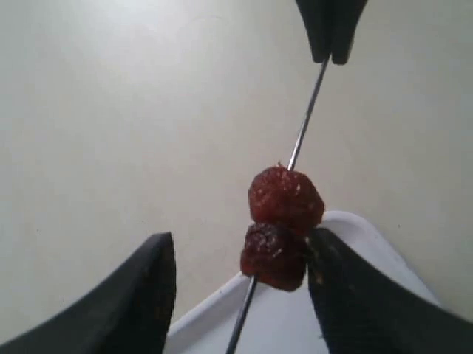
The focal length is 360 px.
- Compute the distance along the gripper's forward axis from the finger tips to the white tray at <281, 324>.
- About 100 millimeters, forward only.
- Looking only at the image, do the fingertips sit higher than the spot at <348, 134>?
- No.
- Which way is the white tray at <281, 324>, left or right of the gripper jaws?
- Easy: right.
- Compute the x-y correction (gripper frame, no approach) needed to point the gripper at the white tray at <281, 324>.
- Move the gripper 31 millimeters right and 127 millimeters down.
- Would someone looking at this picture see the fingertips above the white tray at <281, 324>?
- Yes.
